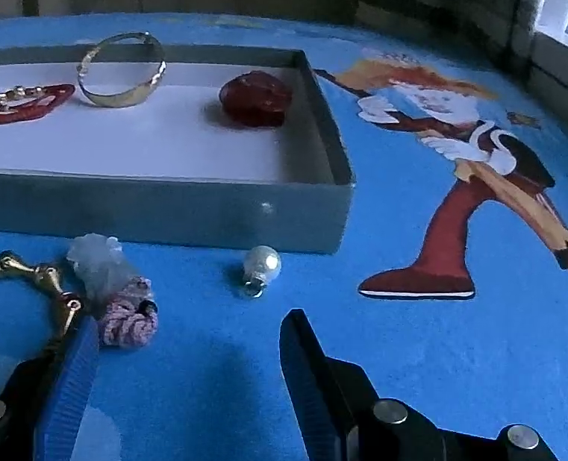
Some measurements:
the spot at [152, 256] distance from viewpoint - 0.173 meters
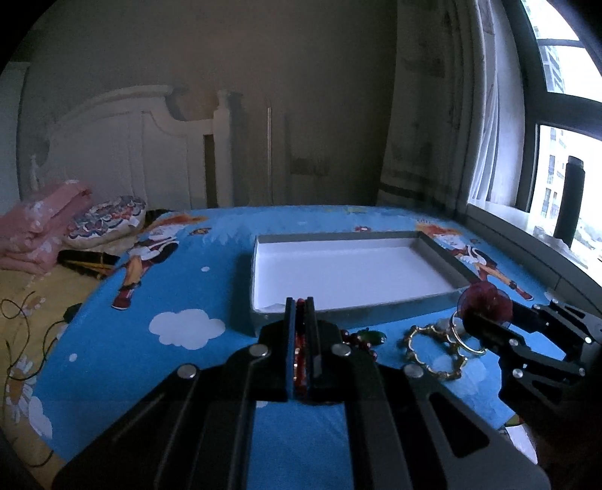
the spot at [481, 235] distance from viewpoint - 0.486 meters
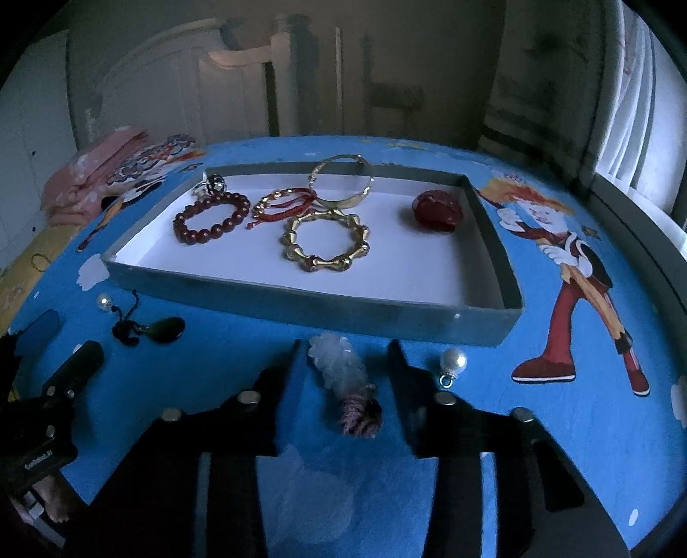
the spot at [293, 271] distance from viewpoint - 0.176 meters
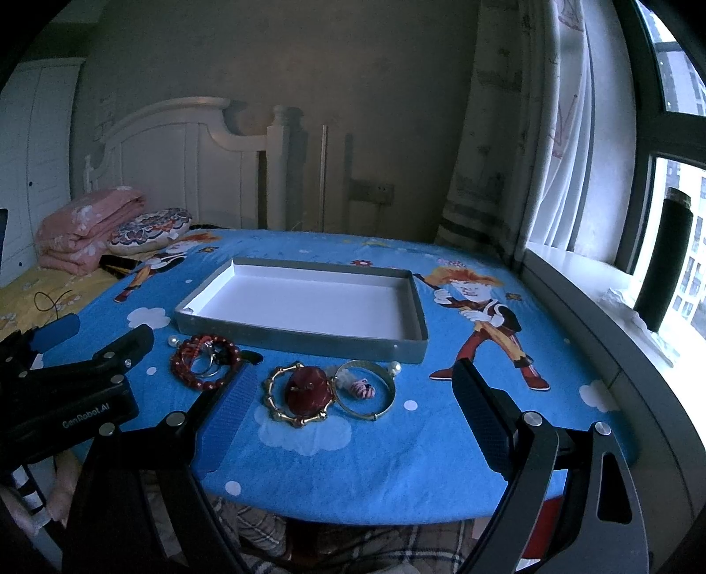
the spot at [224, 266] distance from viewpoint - 0.398 meters
